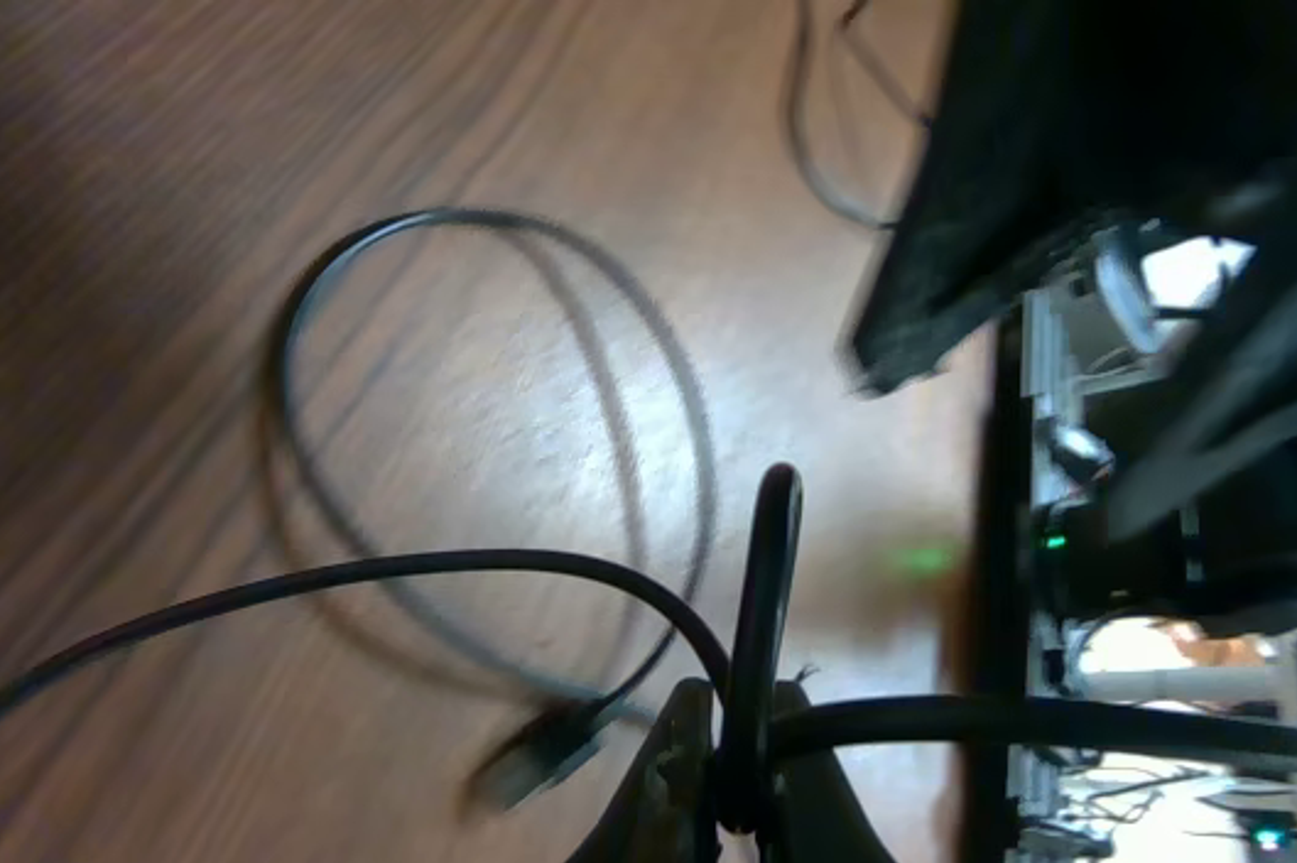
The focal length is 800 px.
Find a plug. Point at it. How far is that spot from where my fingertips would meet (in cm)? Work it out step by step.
Where the fingertips would meet: at (748, 724), depth ≈ 9.5 cm
Plug: at (550, 748), depth ≈ 20.5 cm
Forward = object depth − fingertip depth = 20.5 − 9.5 = 11.0 cm
Right of the fingertips ≈ -5.2 cm
Down from the fingertips ≈ 4.5 cm
Straight-line distance = √(forward² + right² + down²) = √(11.0² + (-5.2)² + 4.5²) = 13.0 cm
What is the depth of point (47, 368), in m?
0.14
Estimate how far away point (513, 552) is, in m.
0.21
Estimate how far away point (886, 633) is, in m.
0.34
